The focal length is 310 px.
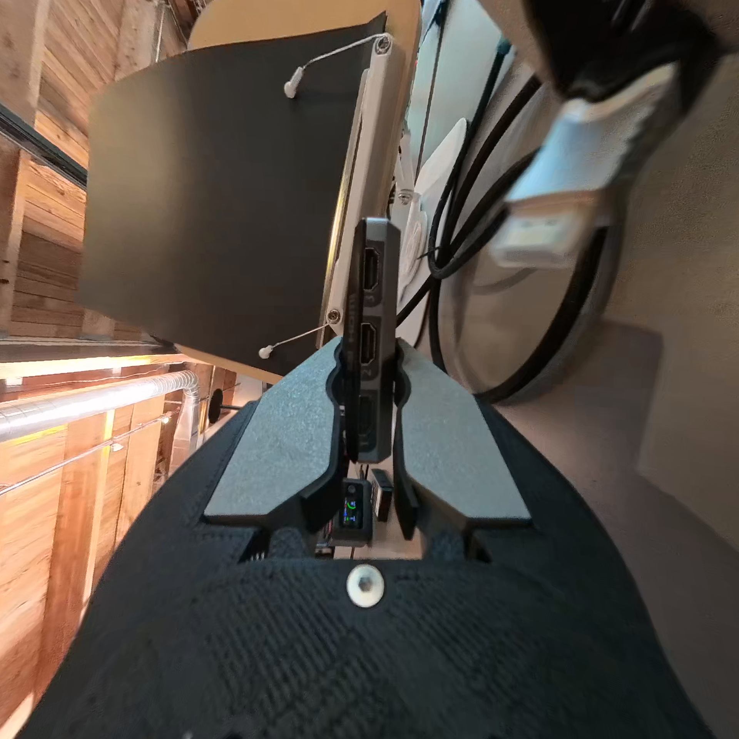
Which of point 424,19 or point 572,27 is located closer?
point 572,27

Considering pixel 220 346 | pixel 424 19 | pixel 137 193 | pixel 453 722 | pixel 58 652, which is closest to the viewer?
pixel 453 722

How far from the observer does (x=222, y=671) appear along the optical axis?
0.136 feet

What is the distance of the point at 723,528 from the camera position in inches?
2.95

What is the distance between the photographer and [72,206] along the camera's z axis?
311.4 cm

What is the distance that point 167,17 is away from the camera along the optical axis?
3.970 meters

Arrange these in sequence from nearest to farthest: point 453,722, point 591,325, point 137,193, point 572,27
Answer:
1. point 453,722
2. point 572,27
3. point 591,325
4. point 137,193

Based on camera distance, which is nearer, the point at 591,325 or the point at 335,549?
the point at 591,325

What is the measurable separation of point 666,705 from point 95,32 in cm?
526.2

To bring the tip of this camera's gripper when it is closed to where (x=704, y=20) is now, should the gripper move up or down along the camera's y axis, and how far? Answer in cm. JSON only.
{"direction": "up", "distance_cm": 4.2}

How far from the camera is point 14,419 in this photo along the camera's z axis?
1994mm

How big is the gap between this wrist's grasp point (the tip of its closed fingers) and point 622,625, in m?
0.124

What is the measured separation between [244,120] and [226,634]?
37.3 centimetres

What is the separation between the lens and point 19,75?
2225mm

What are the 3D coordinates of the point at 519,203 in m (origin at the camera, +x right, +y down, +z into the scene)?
(0.030, -0.033, 0.062)

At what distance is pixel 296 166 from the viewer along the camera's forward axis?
268 millimetres

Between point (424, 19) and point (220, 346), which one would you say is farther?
point (424, 19)

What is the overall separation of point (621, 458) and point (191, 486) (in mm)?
126

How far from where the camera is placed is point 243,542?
0.060 metres

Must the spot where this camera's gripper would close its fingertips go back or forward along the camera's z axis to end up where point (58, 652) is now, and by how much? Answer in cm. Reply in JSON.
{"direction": "forward", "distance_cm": 349.2}

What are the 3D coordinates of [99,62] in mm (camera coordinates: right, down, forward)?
(-2741, -3116, 3147)

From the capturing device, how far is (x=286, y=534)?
60 millimetres

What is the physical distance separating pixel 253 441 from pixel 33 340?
370.9cm

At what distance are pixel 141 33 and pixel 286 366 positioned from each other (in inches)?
211.29

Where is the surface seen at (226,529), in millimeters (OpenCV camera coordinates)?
(-29, 32, 62)

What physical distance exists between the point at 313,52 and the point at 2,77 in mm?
3703

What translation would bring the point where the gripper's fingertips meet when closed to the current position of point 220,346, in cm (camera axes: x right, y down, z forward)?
(-15.3, -0.9, 16.7)
